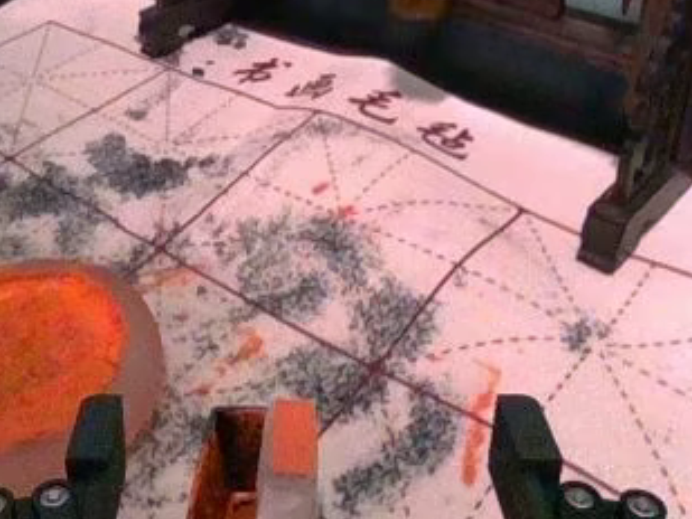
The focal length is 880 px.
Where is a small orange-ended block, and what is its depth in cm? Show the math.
Location: (290, 423)
Endpoints: (258, 475), (316, 478)
Span in the image = √((316 - 258)² + (478 - 475)²) = 58 px
Physical span ≈ 1.1 cm
Distance from the camera = focal length · physical span / span in the image = 880 · 1.1 / 58 = 16.7 cm
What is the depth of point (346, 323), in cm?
29.0
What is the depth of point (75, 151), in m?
0.390
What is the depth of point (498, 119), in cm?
37.6
